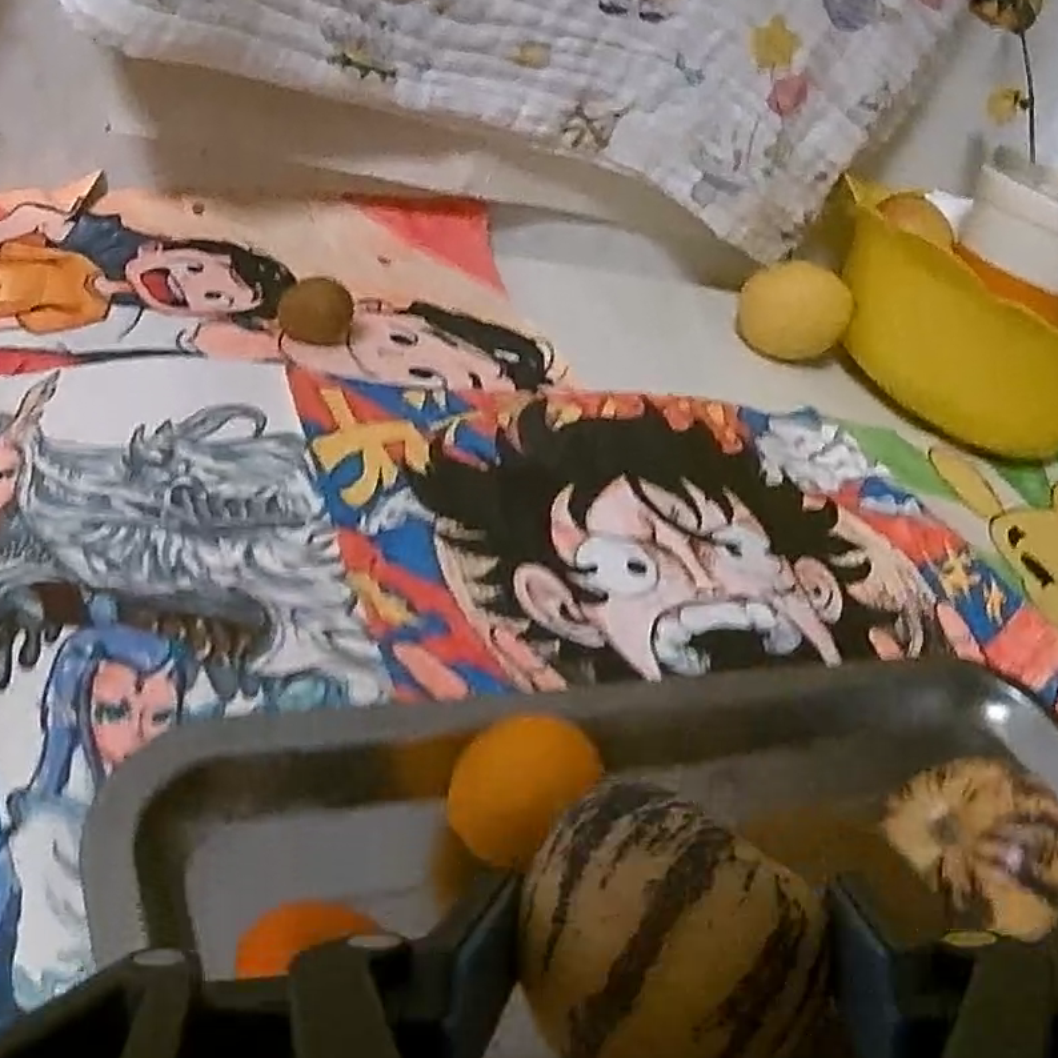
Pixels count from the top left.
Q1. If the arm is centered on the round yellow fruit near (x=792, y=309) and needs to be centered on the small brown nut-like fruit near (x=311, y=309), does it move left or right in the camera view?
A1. left

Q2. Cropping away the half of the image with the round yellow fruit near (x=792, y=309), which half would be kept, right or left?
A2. left

